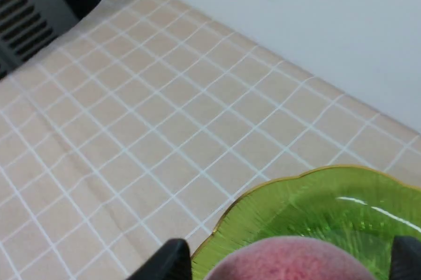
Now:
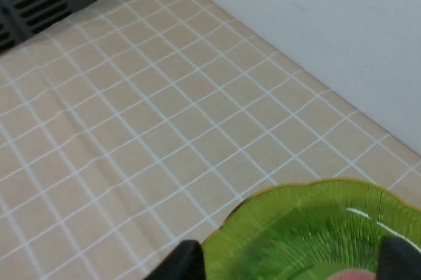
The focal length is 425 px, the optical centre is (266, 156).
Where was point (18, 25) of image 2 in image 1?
[8, 56]
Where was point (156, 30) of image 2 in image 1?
[138, 41]
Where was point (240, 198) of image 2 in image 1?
[232, 200]
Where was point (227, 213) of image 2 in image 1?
[218, 218]
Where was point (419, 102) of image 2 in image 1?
[406, 76]
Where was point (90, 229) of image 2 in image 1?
[83, 248]
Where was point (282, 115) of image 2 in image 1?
[268, 109]
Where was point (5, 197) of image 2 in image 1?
out of view
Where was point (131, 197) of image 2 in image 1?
[121, 211]
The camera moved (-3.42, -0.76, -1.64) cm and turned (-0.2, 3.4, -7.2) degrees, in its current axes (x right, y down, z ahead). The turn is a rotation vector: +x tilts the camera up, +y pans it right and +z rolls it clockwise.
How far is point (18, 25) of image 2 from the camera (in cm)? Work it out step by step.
In image 1: (8, 56)
Lens distortion: small
With the camera's turn undone = (8, 56) rotated by (0.2, -3.4, 7.2) degrees = (-13, 16)
Shift in x = -13 - 18 = -31 px
Pixels from centre = -13 - 266 = -279 px
Depth = (focal length * move right - pixels from centre * move ahead) / shift = (425 * (-3.42) - (-279) * (-1.64)) / (-31) = (-1453.5 - 457.56) / (-31) = -1911.06 / (-31) = 61.6 cm
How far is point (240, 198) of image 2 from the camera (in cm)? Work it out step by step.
In image 1: (232, 200)
Lens distortion: small
With the camera's turn undone = (232, 200) rotated by (0.2, -3.4, 7.2) degrees = (201, 193)
Shift in x = 201 - 240 = -39 px
Pixels from centre = 201 - 266 = -65 px
Depth = (focal length * move right - pixels from centre * move ahead) / shift = (425 * (-3.42) - (-65) * (-1.64)) / (-39) = (-1453.5 - 106.6) / (-39) = -1560.1 / (-39) = 40.0 cm
